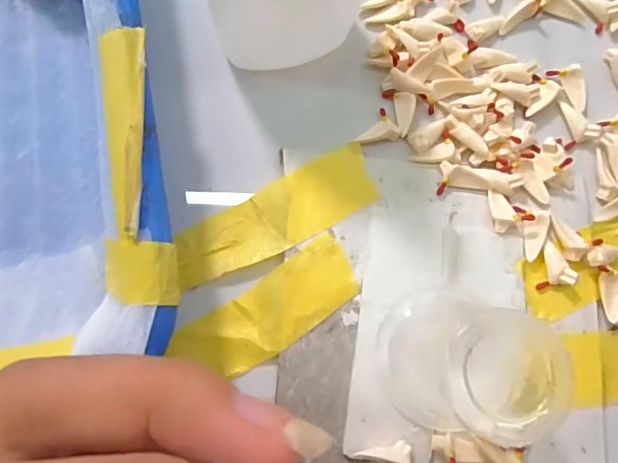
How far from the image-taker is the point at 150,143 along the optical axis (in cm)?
11.8

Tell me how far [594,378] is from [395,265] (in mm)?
64

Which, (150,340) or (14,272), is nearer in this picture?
(150,340)

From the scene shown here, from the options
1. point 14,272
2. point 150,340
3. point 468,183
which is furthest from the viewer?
point 468,183

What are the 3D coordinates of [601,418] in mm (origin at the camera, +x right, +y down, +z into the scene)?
(81, 52, 150)

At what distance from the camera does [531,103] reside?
162 mm

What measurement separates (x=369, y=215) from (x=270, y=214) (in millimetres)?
30

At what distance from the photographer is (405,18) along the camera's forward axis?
6.31 inches

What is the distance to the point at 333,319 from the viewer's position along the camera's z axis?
0.14 meters

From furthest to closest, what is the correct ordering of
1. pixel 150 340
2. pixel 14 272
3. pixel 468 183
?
pixel 468 183, pixel 14 272, pixel 150 340

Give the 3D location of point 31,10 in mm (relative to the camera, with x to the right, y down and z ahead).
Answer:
(-93, -74, 145)

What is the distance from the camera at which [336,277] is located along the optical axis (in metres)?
0.14

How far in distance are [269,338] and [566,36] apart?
142 mm

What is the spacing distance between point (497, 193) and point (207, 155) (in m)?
0.09

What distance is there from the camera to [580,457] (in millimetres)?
147

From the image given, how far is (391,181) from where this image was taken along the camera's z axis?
0.498 feet

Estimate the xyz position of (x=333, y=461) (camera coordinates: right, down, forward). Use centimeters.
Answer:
(0.6, 6.3, 13.9)

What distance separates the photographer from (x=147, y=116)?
118 mm

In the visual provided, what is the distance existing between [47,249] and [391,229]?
0.10 m

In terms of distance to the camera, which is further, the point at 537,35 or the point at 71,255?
the point at 537,35

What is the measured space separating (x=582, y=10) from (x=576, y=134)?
1.81 inches

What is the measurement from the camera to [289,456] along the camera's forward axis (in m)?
0.07
